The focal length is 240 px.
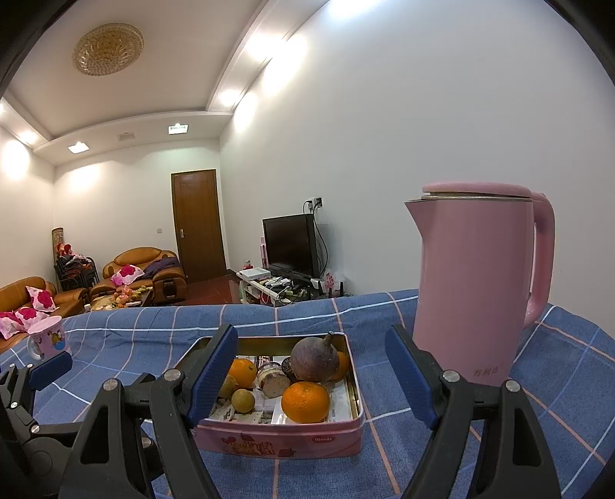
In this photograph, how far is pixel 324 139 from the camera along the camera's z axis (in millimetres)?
1517

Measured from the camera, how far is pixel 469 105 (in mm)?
646

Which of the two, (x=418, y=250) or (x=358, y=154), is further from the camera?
(x=358, y=154)

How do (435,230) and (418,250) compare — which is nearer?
(435,230)

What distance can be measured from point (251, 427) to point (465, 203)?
24.2 cm

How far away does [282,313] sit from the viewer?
345 millimetres

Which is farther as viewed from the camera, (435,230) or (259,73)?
(259,73)

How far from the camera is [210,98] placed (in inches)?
101.81

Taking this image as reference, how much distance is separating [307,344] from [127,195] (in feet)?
15.18

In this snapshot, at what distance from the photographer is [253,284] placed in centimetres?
203.2

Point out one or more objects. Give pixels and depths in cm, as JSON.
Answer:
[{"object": "purple fruit", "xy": [314, 360], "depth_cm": 21.5}, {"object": "orange", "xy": [305, 401], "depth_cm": 19.0}, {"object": "tin", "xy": [284, 441], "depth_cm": 14.7}, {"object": "tall pink kettle", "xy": [477, 284], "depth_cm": 15.8}]

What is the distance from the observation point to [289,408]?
0.19 m

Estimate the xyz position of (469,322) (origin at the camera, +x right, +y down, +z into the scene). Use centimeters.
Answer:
(13.8, 5.1, 16.8)

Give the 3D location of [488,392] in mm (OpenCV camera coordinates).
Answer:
(66, 48, 59)

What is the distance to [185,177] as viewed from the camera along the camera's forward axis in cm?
381.5

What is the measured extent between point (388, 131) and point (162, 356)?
1.32 m

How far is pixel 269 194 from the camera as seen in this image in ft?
7.95

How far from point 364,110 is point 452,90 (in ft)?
1.94
